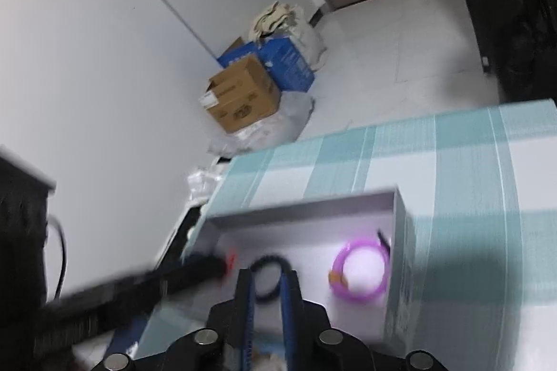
In reality, the box at pixel (241, 95) is 28.7 centimeters wide.
Measured from the camera, the box at pixel (241, 95) is 110.3 centimeters away.
